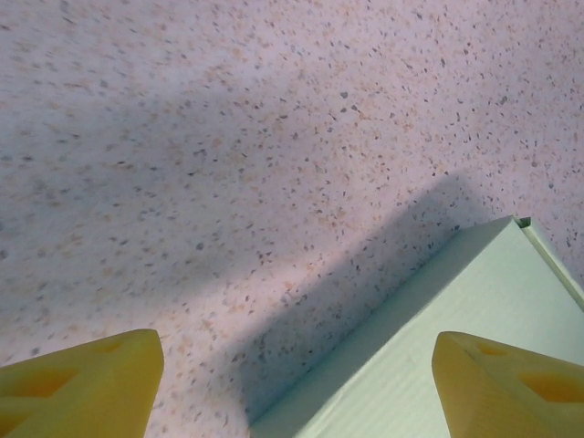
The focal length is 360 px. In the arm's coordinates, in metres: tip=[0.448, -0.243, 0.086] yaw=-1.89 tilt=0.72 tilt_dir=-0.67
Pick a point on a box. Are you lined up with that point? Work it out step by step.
Box: at (497, 285)
Spot straight below the gripper: (252, 324)
Error right in the picture ≈ 0.099 m
Error up in the picture ≈ 0.017 m
Picture right, in the arm's axes = (cos(yaw), sin(yaw)) = (cos(-1.89), sin(-1.89)) = (-0.314, -0.949)
Picture up, in the arm's axes = (-sin(yaw), cos(yaw)) = (0.949, -0.314)
Move = error right * picture right + error up * picture up = 0.099 * (-0.314, -0.949) + 0.017 * (0.949, -0.314) = (-0.015, -0.099) m
New position = tip + move = (0.448, -0.243) + (-0.015, -0.099) = (0.433, -0.342) m
Distance to move = sqrt((-0.015)^2 + (-0.099)^2) = 0.100 m
Lined up (within 0.02 m)? 0.100 >= 0.02, so no
